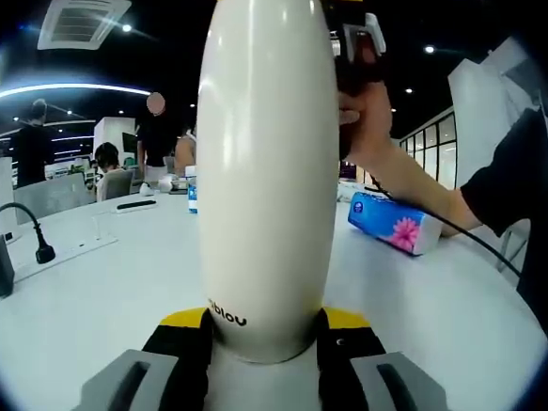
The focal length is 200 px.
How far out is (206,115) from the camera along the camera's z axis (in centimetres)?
6.5

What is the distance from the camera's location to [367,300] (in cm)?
14.0

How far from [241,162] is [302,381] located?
104 millimetres

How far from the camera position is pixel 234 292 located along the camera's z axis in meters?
0.072

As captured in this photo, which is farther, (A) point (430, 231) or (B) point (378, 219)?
(B) point (378, 219)

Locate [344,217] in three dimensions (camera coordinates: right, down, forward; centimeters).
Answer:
(15.5, 2.6, 42.0)

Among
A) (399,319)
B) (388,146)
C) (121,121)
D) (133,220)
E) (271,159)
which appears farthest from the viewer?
(121,121)

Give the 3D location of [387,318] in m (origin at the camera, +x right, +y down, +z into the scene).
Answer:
(0.086, 0.084, 0.114)

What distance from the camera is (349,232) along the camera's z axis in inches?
12.49

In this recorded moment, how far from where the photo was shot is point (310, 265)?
0.074 metres

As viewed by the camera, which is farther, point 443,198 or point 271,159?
point 443,198

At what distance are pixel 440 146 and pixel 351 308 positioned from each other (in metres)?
5.549

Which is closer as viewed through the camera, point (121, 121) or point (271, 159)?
point (271, 159)

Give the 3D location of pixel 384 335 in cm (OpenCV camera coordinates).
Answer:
(7.5, 8.7, 9.8)

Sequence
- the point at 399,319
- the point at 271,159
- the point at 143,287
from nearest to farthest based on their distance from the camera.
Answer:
the point at 271,159
the point at 399,319
the point at 143,287

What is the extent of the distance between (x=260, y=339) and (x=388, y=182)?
227mm

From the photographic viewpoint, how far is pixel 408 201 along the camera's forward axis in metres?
0.236

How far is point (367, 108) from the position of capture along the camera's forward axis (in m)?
0.151

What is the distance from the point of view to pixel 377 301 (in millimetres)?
137

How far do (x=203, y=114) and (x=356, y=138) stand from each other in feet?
0.494

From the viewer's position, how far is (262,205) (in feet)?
0.211

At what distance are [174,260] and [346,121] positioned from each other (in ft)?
0.741
